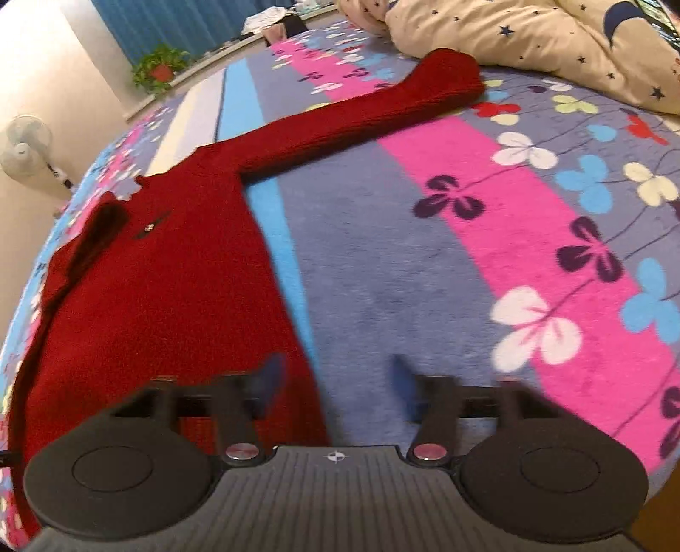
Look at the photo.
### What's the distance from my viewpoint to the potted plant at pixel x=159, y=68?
Its depth is about 150.4 cm.

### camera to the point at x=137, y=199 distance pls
Roughly 47.3 cm.

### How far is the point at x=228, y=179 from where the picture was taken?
I'd estimate 36.0 cm.

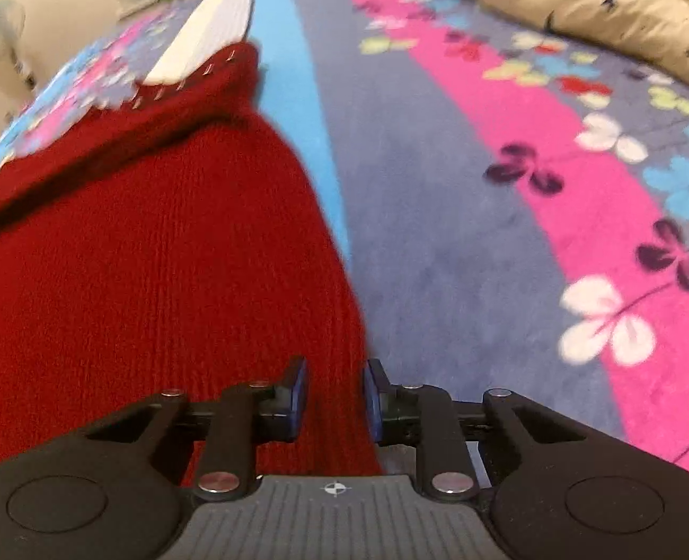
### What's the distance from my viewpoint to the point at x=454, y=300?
Its depth is about 21.2 cm.

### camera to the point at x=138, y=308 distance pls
Roughly 24.1 cm.

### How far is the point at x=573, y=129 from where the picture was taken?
I'd estimate 29.1 cm.

